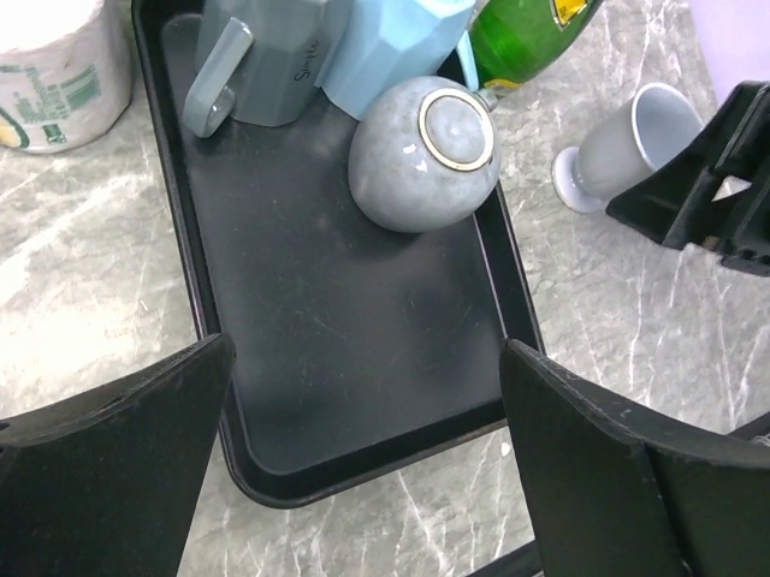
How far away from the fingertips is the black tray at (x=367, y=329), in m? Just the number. 0.183
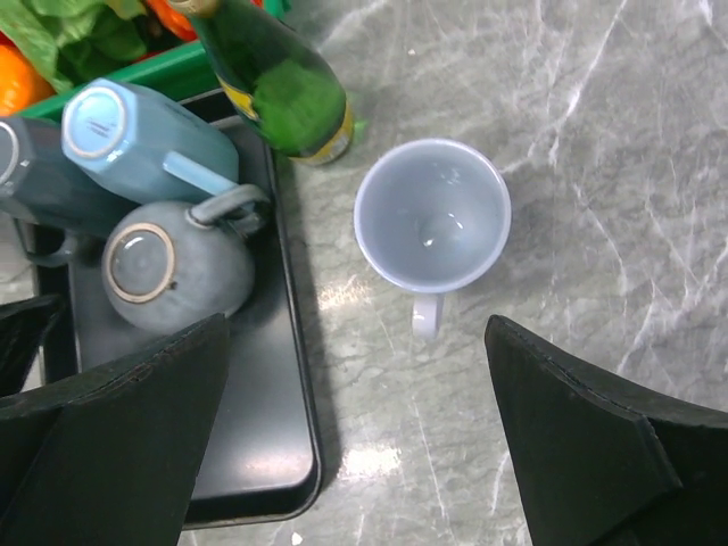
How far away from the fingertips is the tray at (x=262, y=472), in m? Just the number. 0.260
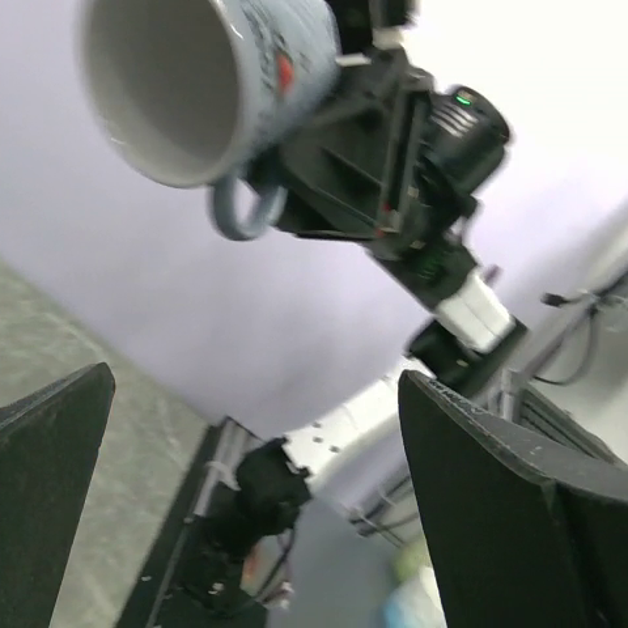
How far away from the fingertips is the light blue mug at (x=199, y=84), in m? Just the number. 0.101
